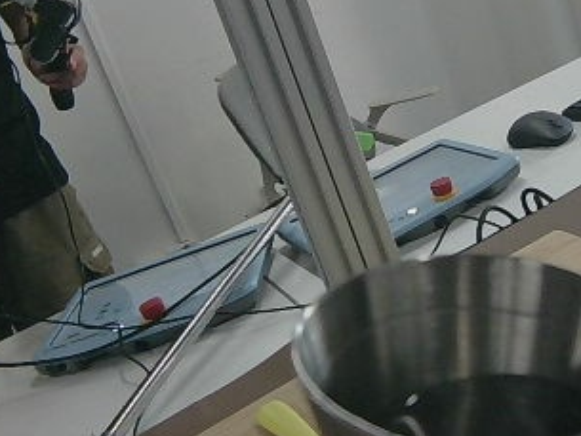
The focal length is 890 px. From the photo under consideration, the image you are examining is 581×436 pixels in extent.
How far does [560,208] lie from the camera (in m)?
0.776

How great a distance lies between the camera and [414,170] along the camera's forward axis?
4.075ft

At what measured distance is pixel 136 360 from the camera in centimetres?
109.1

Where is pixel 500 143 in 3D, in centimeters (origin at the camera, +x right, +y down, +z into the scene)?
(31.0, -11.0, 128.8)

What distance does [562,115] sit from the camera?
51.12 inches

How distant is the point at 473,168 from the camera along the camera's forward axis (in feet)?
3.806

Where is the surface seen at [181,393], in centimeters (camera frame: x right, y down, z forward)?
(-11.1, 18.2, 96.6)

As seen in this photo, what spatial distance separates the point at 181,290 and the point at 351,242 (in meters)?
0.501

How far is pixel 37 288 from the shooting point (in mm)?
1636

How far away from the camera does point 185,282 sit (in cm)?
118.0

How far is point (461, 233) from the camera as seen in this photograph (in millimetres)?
1035

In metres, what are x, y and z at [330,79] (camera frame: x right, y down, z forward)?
(0.030, -0.104, 0.661)

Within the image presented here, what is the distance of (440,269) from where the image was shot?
0.221m
